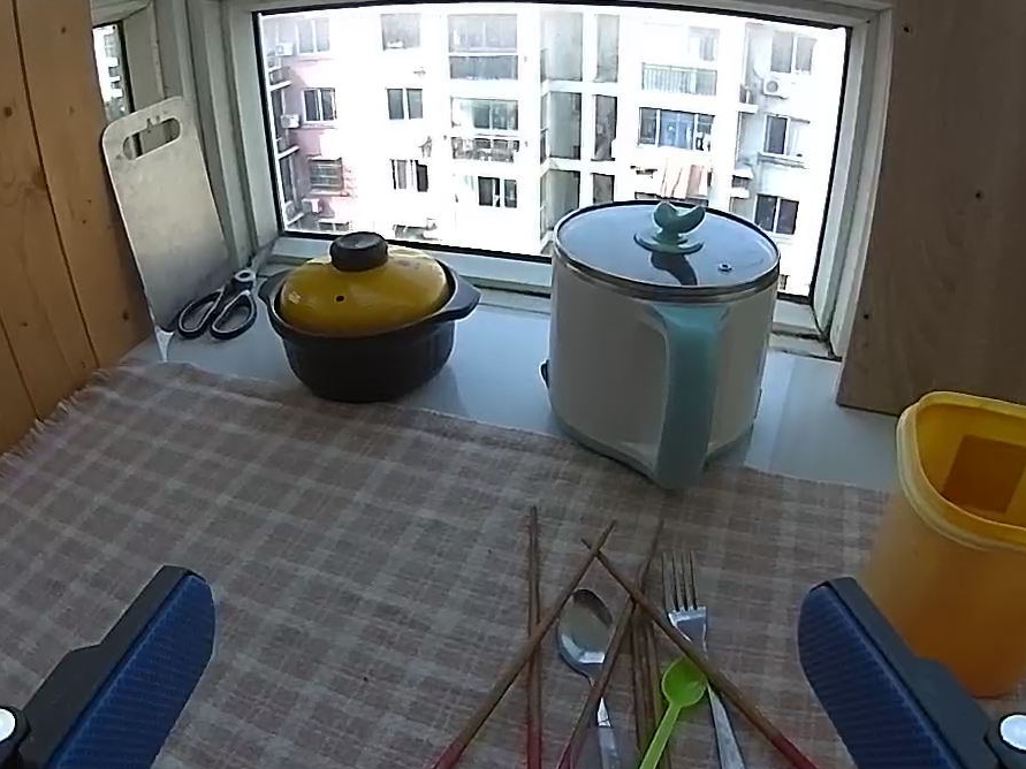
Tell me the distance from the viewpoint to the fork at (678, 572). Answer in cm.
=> 43.2 cm.
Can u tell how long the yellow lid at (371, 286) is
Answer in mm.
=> 144 mm.
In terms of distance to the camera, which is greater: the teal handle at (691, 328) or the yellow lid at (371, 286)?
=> The yellow lid.
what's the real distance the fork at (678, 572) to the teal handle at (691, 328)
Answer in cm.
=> 15.5 cm.
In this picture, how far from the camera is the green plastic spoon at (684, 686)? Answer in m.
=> 0.355 m.
